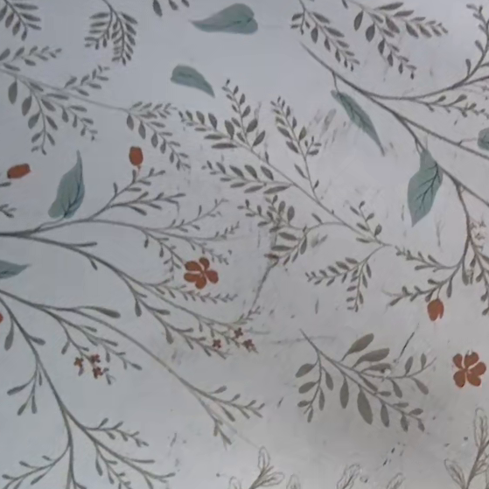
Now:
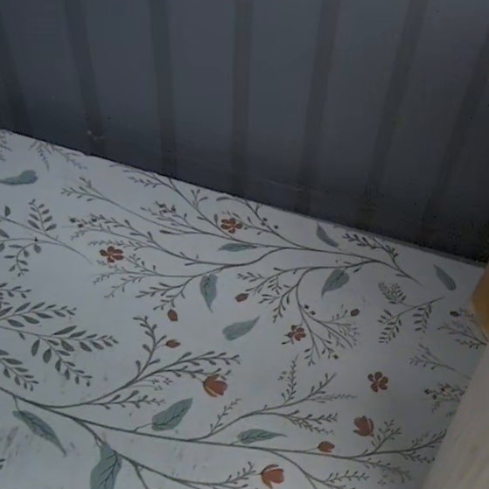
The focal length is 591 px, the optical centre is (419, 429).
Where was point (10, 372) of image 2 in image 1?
[331, 44]
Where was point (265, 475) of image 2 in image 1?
out of view
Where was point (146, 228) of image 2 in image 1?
out of view
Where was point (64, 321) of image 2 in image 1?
out of view
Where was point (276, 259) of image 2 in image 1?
out of view
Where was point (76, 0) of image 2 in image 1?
out of view
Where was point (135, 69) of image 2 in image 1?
out of view
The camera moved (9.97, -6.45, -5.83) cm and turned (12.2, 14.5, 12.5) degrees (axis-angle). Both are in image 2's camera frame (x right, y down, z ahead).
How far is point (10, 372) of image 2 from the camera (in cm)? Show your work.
Match in image 1: (331, 44)
Lens distortion: small, but non-square pixels can throw off triangulation
Depth ~ 36.9 cm
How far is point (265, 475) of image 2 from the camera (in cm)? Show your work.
Match in image 1: out of view, so can't triangulate
Depth ~ 38.6 cm
